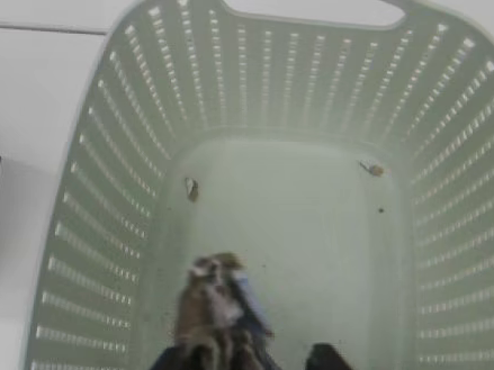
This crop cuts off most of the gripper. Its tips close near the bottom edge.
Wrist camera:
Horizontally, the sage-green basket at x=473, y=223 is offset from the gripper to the right.
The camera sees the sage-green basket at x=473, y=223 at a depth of 217 millimetres.
